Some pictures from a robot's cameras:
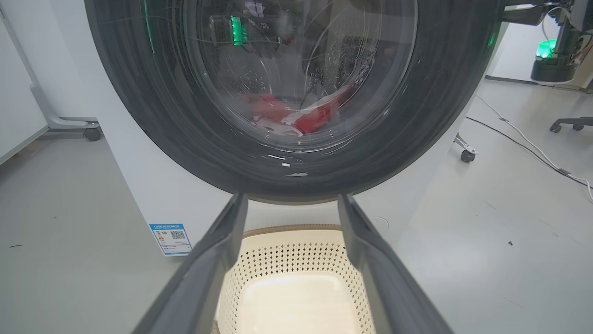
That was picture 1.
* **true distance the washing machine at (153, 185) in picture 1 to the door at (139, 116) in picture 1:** 14.4 cm
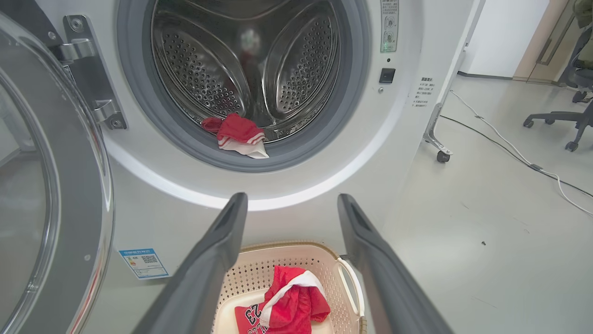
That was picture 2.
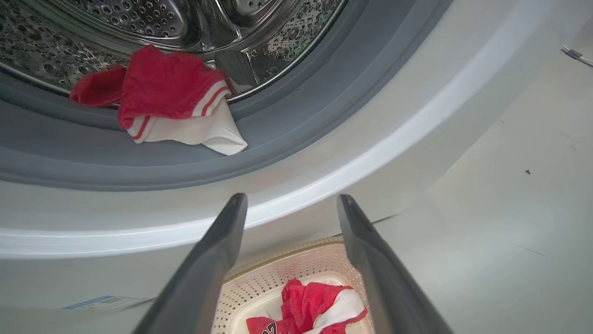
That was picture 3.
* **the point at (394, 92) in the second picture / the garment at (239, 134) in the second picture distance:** 25.3 cm
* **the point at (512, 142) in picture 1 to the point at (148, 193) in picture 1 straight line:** 155.5 cm
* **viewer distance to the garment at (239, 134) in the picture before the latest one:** 38.6 cm
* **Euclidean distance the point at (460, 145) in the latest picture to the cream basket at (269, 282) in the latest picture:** 32.8 cm
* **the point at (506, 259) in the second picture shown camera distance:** 58.2 cm
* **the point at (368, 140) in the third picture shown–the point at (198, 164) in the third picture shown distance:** 15.0 cm
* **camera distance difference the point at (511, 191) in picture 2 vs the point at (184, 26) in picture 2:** 31.7 cm
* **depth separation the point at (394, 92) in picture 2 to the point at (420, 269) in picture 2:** 22.0 cm
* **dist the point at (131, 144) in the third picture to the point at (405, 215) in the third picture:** 46.6 cm
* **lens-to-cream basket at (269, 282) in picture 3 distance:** 35.6 cm
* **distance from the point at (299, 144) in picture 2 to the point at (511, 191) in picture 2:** 94.2 cm
